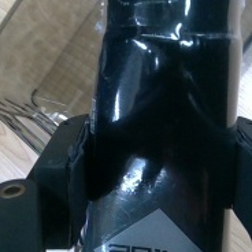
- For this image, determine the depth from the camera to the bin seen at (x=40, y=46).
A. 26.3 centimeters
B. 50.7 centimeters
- A
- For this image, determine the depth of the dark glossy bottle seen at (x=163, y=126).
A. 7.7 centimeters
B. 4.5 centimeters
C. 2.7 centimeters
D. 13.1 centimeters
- A
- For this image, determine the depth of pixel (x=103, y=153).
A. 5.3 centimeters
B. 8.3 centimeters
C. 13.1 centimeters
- B
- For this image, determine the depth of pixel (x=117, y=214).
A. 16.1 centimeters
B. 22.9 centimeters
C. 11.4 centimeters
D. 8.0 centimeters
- D
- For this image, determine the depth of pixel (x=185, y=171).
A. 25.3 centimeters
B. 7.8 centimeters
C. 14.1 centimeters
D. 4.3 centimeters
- B
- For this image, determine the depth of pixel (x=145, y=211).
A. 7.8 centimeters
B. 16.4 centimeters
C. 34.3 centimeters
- A
